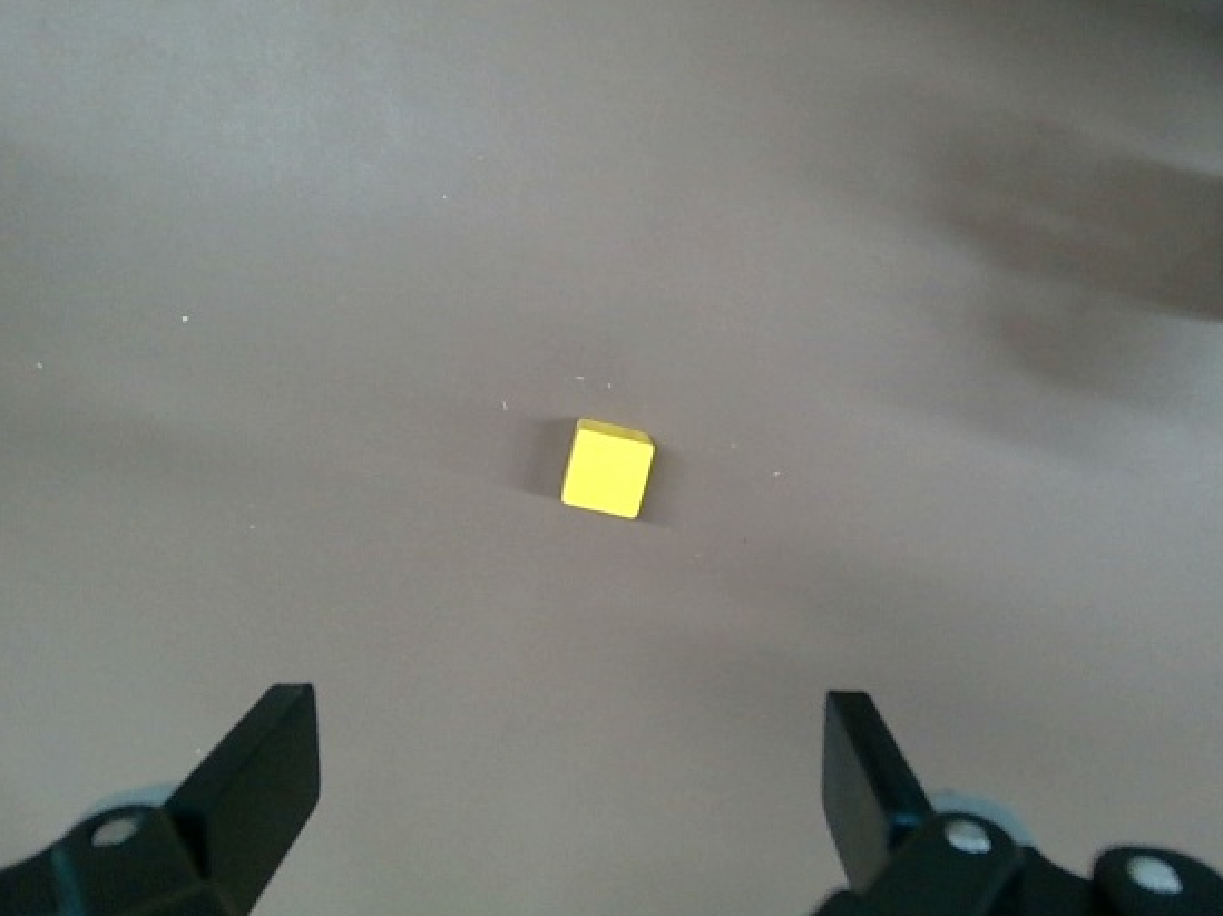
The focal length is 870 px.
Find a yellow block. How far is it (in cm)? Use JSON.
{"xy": [607, 469], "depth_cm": 54.6}
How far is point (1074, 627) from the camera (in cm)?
62.6
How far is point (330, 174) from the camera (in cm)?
56.5
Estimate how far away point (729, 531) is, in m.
0.607
